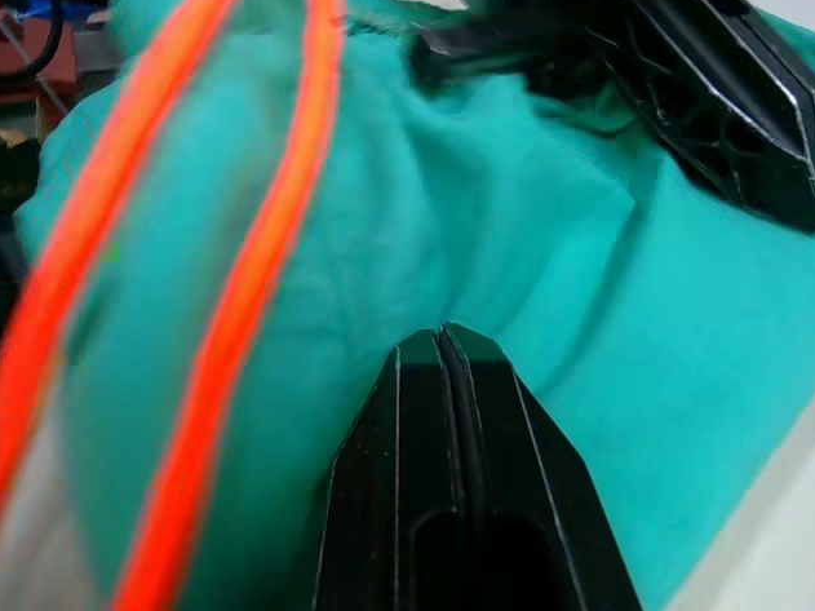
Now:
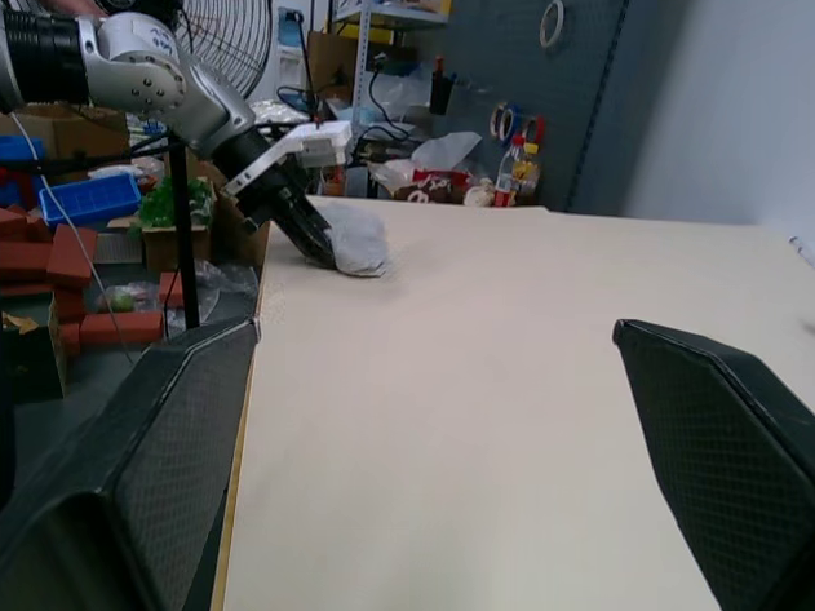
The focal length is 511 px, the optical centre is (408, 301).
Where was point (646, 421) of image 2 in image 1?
on the gripper
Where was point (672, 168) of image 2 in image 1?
out of view
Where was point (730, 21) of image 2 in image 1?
out of view
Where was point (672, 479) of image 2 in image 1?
on the gripper
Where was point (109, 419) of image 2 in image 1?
on the gripper
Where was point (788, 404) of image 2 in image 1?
on the gripper
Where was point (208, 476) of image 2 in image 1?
on the gripper
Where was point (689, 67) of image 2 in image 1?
out of view
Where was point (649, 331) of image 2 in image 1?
on the gripper
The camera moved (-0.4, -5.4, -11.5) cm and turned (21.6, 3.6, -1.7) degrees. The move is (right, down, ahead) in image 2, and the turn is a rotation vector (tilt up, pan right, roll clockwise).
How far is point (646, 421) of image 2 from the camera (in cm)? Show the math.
Match in image 1: it moves with the camera, so can't triangulate
Depth ≈ 9.3 cm
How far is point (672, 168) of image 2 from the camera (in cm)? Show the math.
Match in image 1: out of view, so can't triangulate
Depth ≈ 96.6 cm
